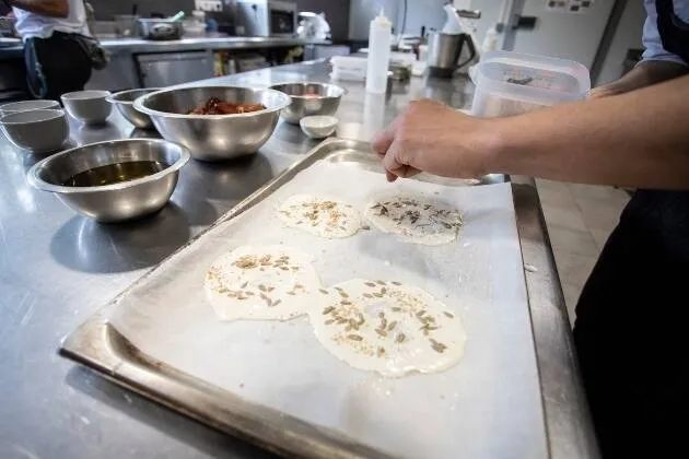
Along its longest axis, the small metal bowl at <114, 192> measures 162 millimeters.
The estimate for the length of the white squeeze bottle at <378, 54> is 206 millimeters.
Going straight from the plastic storage container at <525, 83> to the white squeeze bottle at <378, 54> covers 506 millimeters.
Of the plastic storage container at <525, 83> and the small metal bowl at <114, 192>, the one nearer the lens is the small metal bowl.
The real-world distance between the metal jug at <447, 53> and the small metal bowl at <114, 192> is approximately 1205 millimeters.
From the image, the width of the metal jug at <447, 53> is estimated at 167 millimeters.
